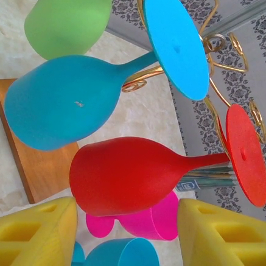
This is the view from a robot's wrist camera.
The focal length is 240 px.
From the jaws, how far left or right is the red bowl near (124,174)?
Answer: 0.3 cm left.
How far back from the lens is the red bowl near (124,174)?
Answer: ~21.4 cm.
